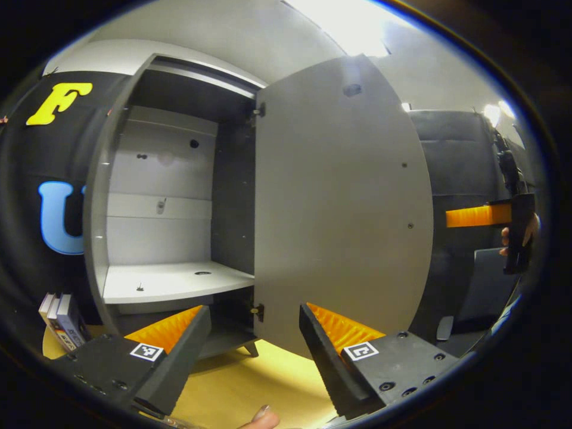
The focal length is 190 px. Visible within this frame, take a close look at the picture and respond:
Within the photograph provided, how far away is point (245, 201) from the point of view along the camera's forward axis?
19.83 inches

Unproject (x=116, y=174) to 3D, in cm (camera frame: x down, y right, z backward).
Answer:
(-14.4, -50.4, -39.6)

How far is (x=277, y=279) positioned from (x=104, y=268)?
0.402 meters

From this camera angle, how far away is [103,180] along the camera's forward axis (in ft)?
0.849

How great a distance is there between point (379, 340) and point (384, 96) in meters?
0.396

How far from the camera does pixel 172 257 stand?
1.746 feet

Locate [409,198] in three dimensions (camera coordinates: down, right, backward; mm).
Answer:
(-28, 191, -247)

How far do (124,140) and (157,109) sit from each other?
0.617 feet

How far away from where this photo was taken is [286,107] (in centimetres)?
40.9

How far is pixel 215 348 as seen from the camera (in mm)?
344

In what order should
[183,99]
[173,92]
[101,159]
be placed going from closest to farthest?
[101,159]
[173,92]
[183,99]

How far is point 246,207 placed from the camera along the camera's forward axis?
500mm

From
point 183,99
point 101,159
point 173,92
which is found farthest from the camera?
point 183,99

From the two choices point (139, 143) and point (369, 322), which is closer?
point (369, 322)

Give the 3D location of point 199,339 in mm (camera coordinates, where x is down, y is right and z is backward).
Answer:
(100, -55, -95)

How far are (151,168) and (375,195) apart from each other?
2.041ft

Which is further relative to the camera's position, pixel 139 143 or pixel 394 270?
pixel 139 143

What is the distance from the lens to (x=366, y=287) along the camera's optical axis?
0.908 ft

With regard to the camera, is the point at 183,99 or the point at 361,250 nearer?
the point at 361,250

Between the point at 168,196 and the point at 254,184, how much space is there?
12.05 inches

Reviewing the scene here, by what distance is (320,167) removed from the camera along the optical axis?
1.150 feet

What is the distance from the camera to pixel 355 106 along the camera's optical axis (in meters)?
0.298

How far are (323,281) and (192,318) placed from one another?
0.266 m
